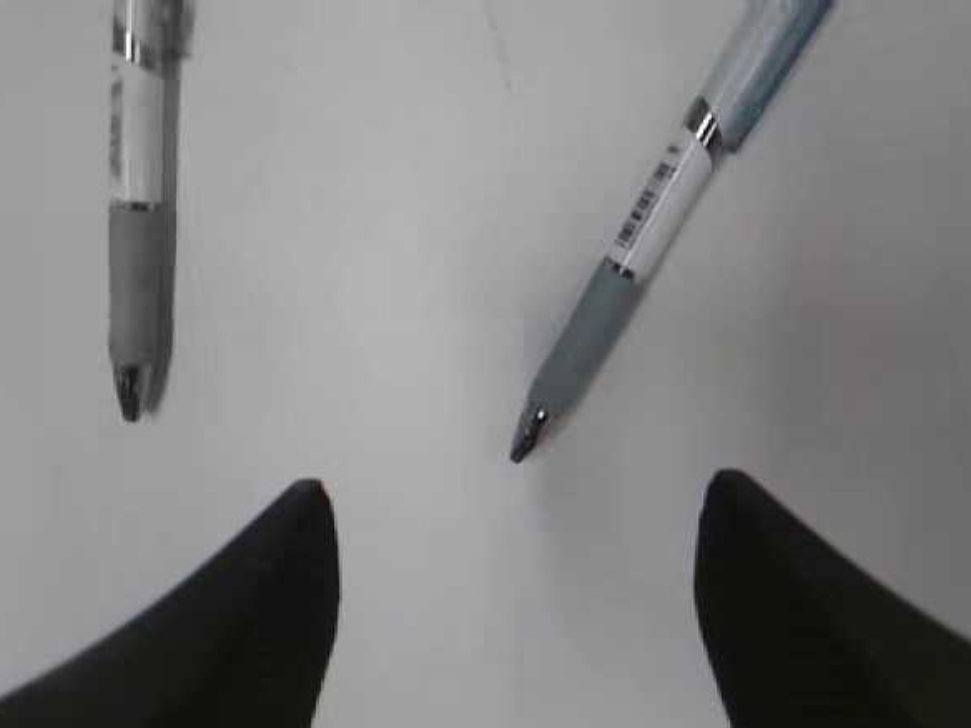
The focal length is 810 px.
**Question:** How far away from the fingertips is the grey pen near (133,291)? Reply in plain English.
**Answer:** Estimated at 5.1in.

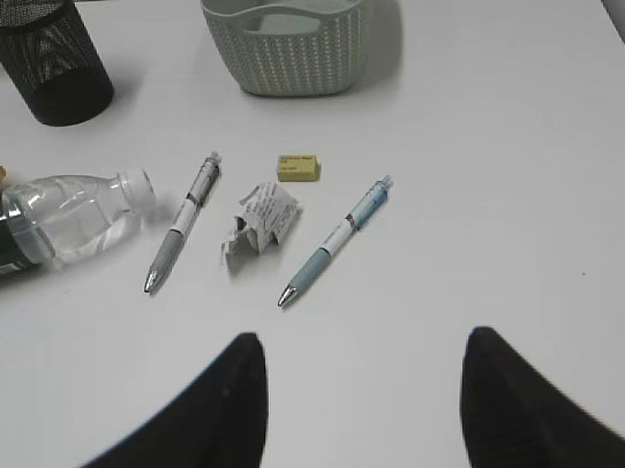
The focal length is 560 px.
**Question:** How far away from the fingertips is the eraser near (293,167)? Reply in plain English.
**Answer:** Estimated at 14.5in.

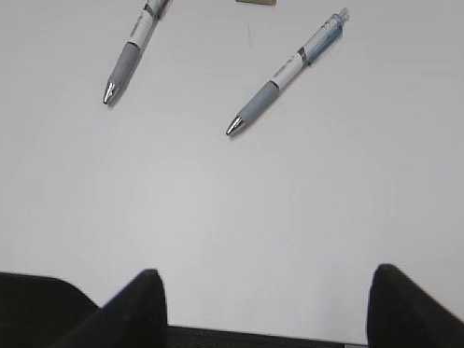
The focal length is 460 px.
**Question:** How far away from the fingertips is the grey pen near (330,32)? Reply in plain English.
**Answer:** Estimated at 11.7in.

